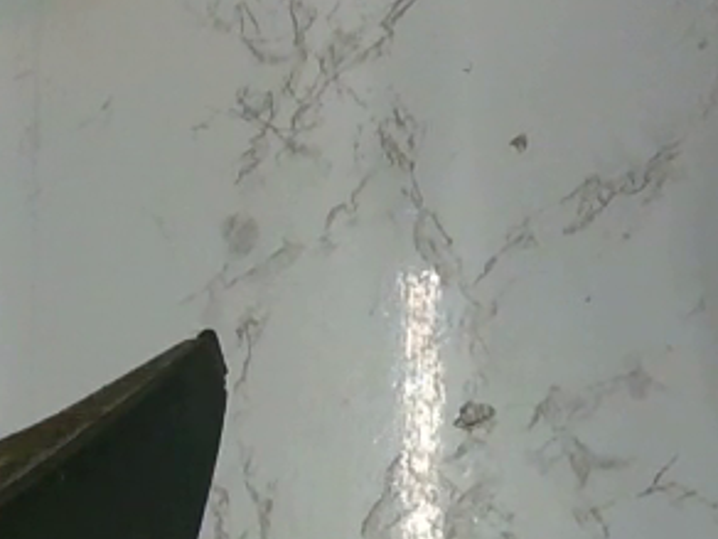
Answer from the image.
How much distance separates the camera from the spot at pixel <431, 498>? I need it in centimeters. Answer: 29.3 cm.
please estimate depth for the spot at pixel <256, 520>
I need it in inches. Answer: 12.5 in.
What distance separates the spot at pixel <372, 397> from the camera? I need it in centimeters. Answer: 30.0 cm.
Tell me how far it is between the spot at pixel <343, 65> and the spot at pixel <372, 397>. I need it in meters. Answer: 0.103 m.
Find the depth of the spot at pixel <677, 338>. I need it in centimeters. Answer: 26.1 cm.
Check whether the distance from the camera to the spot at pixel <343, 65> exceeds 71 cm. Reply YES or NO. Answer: NO.
